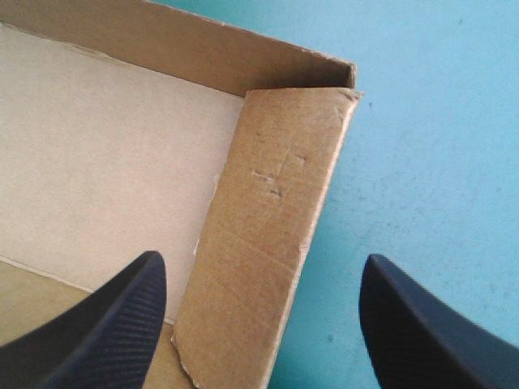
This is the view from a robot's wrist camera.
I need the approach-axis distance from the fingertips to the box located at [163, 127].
Looks like 201 mm.
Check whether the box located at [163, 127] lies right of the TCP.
No
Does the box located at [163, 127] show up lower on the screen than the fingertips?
No.
